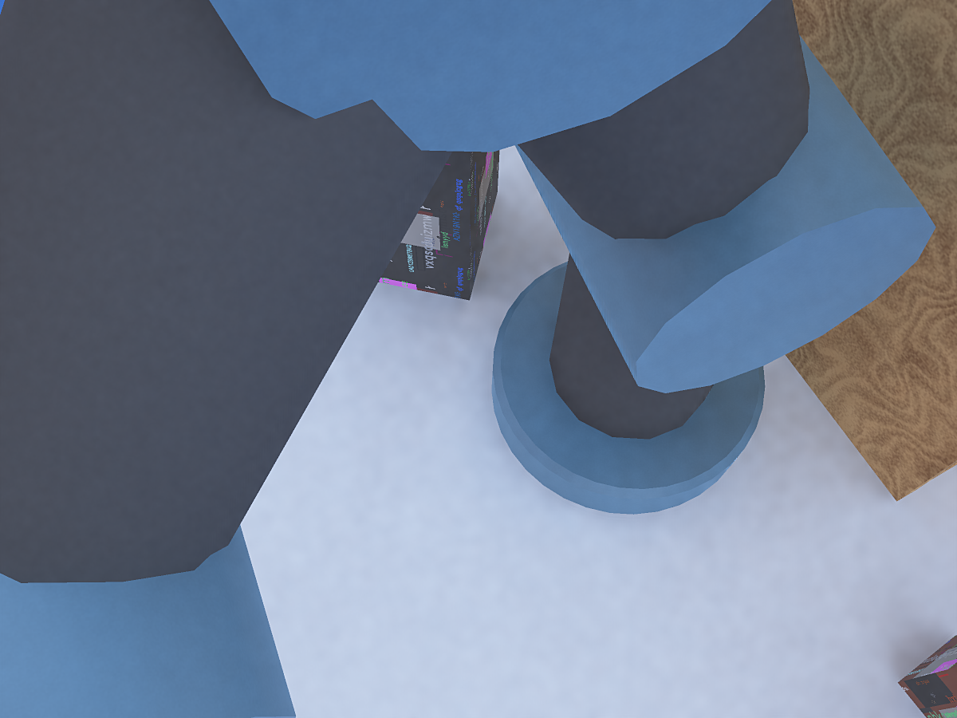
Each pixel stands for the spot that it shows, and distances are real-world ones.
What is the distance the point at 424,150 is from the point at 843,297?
0.708ft

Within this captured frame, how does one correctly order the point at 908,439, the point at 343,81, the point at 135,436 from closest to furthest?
the point at 343,81 → the point at 135,436 → the point at 908,439

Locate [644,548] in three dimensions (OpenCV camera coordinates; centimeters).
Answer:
(8.6, 9.8, 47.8)

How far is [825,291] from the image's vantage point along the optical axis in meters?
0.315

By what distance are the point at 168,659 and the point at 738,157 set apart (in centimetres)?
18.8

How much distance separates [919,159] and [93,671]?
0.344m

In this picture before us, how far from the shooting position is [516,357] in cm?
48.5

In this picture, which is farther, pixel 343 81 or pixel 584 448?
pixel 584 448

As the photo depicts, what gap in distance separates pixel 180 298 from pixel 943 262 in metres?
0.331

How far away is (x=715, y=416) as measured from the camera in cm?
47.2

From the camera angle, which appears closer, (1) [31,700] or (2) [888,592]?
(1) [31,700]

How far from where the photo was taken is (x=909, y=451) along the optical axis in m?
0.460

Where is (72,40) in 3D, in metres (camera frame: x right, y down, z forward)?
(-0.063, -0.050, 0.144)

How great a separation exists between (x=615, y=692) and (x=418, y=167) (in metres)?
0.351

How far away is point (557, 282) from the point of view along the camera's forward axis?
505mm

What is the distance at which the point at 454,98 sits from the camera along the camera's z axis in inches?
6.14

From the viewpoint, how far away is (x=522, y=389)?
0.477 meters

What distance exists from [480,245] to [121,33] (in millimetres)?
400

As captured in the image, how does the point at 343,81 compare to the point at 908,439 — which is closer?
the point at 343,81

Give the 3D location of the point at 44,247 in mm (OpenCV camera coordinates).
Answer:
(-73, -19, 154)

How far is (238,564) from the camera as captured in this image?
22.9 centimetres

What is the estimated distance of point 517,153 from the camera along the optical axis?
58.5cm

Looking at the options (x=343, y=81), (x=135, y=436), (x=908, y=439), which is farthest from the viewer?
(x=908, y=439)
